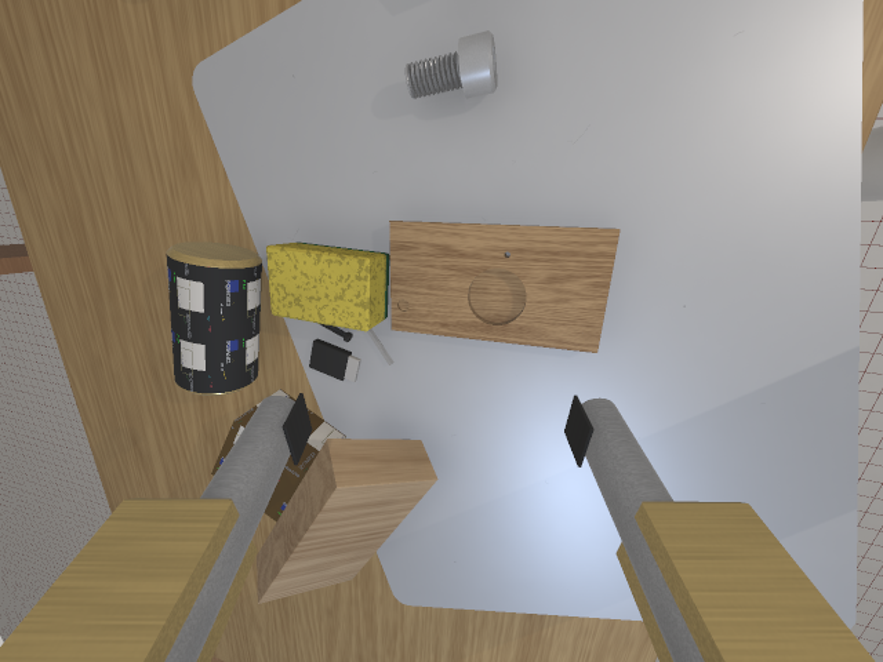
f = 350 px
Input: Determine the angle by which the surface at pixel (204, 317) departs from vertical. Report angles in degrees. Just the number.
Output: 60
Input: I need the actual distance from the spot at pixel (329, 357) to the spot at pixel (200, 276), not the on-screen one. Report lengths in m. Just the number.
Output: 0.12
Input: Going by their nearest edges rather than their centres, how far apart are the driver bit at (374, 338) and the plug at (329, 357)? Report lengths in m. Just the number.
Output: 0.02
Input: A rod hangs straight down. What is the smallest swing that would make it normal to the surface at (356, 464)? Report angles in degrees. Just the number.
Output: 90
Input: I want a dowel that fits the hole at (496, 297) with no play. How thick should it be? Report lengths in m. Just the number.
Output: 0.04
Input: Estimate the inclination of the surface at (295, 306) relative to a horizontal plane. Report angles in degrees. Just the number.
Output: 0
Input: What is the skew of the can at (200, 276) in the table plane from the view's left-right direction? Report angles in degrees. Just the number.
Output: 77
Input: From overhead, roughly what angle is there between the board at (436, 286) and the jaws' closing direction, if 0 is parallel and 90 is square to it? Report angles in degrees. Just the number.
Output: 1
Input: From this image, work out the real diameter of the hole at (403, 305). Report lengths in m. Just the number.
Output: 0.01
